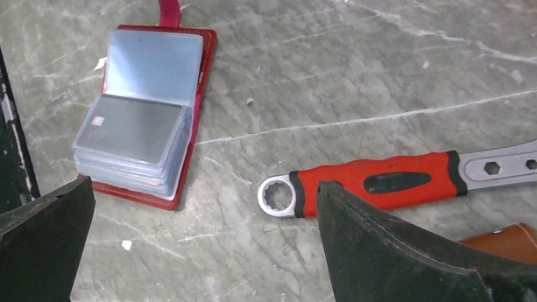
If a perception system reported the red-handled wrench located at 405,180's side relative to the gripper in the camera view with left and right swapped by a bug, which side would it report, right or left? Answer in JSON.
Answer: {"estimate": "left"}
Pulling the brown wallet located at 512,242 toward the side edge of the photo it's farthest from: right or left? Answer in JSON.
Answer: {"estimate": "left"}
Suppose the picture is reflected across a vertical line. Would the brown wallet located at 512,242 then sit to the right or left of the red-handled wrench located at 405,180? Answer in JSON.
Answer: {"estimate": "left"}
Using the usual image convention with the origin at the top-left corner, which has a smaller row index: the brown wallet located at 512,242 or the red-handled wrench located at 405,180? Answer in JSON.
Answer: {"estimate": "the red-handled wrench"}
